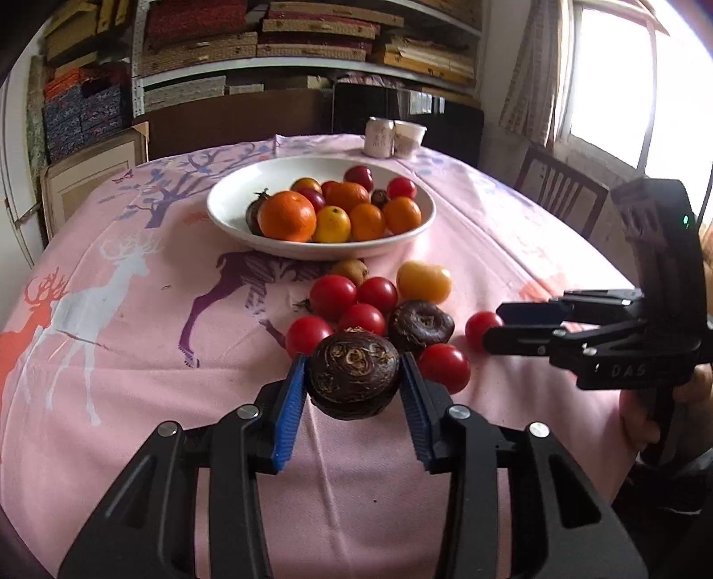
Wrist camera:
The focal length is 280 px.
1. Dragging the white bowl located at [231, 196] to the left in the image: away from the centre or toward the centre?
Away from the centre.
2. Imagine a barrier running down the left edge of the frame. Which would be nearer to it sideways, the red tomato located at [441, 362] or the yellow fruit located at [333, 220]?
The yellow fruit.
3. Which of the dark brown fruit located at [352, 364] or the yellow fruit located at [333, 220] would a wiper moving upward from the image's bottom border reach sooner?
The dark brown fruit.
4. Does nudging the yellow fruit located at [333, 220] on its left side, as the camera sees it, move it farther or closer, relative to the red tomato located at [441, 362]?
Closer.
